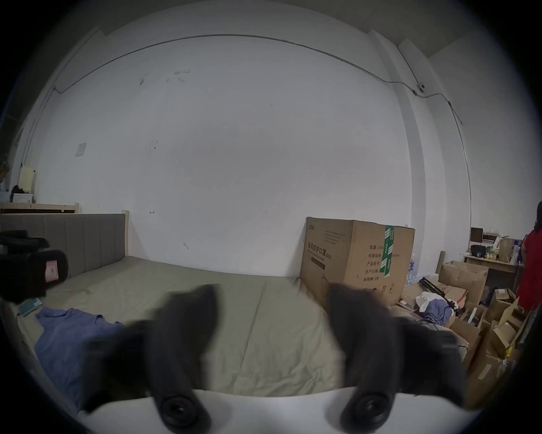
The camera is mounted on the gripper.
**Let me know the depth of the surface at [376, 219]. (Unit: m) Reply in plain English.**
Depth: 1.40 m.

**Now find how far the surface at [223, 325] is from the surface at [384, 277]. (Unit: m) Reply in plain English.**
roughly 0.83 m

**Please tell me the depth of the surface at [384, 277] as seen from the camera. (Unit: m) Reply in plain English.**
It's 0.69 m away.

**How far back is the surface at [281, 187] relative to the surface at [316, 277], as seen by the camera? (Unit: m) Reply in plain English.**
by 0.27 m

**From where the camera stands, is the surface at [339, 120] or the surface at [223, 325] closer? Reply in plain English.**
The surface at [223, 325], by the look of it.

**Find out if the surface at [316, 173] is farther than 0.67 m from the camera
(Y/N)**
Y

